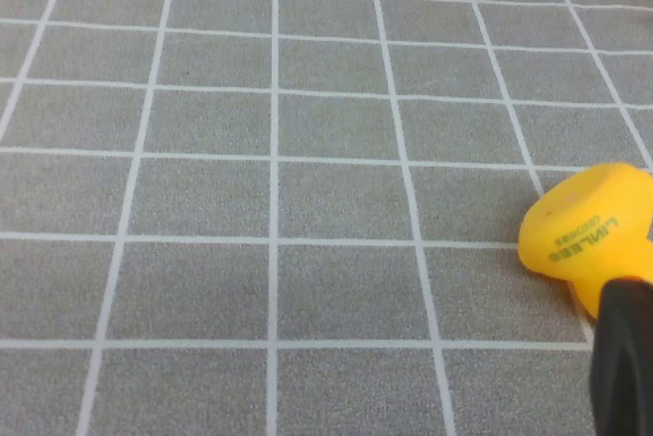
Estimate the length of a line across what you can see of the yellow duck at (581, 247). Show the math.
True size ≈ 4.1 cm
Endpoints: (527, 268), (652, 220)
Size in the image = √((652 - 527)² + (268 - 220)²) = 134 px
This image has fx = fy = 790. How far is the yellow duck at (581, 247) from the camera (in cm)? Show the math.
Depth = focal length · true size / size in the image = 790 · 4.1 / 134 = 24.2 cm
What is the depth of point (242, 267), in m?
0.258
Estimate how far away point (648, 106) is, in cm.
34.6
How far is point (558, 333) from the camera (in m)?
0.251
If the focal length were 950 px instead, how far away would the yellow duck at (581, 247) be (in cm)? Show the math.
Depth = focal length · true size / size in the image = 950 · 4.1 / 134 = 29.1 cm
